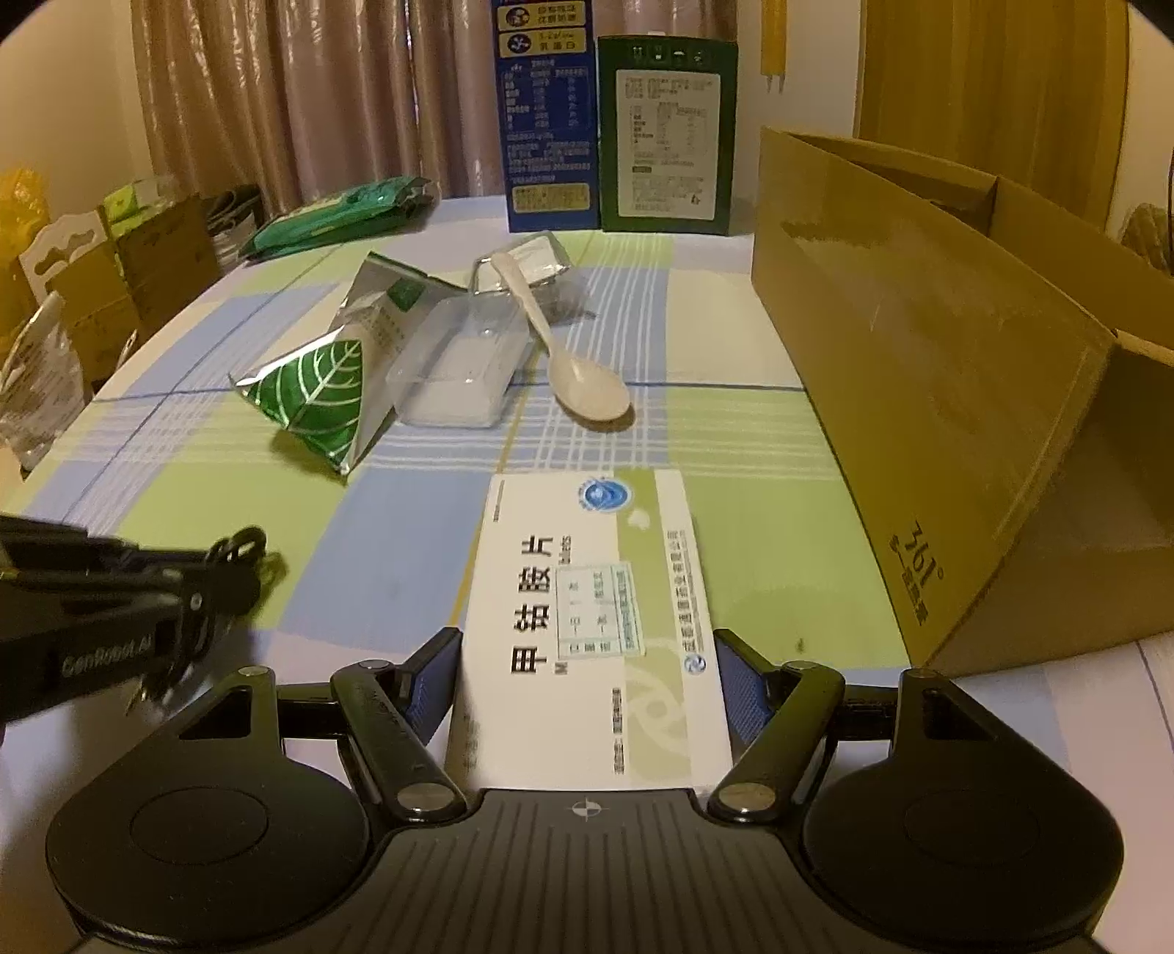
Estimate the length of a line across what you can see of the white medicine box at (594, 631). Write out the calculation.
Actual size ~ 6.3 cm
Edges: (464, 638), (711, 626)
Size in pixels = sqrt((711 - 464)**2 + (638 - 626)**2) = 247 px
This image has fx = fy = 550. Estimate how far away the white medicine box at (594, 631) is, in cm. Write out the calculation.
Depth = focal length * actual size / size in pixels = 550 * 6.3 / 247 = 14.0 cm
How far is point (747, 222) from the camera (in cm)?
51.0
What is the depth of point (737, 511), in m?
0.219
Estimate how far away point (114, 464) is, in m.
0.269
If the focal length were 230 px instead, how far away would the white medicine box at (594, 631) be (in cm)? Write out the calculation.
Depth = focal length * actual size / size in pixels = 230 * 6.3 / 247 = 5.9 cm
